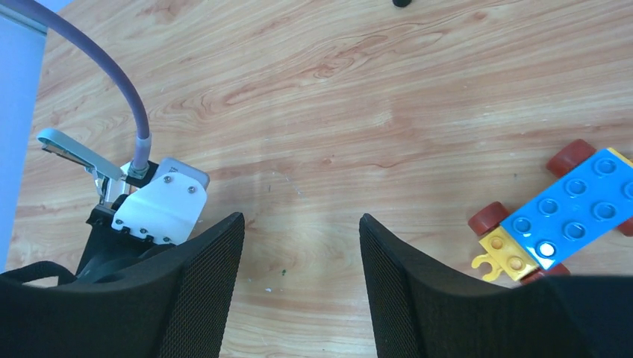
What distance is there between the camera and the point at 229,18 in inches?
16.83

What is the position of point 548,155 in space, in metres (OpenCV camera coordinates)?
(0.169, -0.016, 0.230)

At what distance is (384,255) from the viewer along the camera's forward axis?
0.314 feet

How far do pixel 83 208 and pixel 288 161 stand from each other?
0.394 meters

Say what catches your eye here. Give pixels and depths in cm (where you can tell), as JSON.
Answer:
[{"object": "cable", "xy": [110, 68]}, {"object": "toy car", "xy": [575, 201], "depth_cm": 16.5}]

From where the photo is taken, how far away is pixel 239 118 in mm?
385

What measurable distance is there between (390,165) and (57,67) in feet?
2.425

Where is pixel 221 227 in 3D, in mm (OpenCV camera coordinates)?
(-35, 19, 120)

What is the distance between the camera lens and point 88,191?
0.518 meters

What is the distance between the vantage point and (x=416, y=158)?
0.903 ft

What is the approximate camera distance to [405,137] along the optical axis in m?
0.283

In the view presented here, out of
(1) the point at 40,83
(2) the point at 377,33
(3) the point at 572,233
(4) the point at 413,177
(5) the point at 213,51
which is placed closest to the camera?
(3) the point at 572,233

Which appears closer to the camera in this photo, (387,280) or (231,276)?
(387,280)

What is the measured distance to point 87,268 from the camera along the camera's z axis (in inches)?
9.82

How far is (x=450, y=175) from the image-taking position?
259 millimetres

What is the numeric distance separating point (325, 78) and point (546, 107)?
0.641 ft

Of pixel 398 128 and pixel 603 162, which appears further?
pixel 398 128

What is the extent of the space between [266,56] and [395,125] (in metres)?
0.187
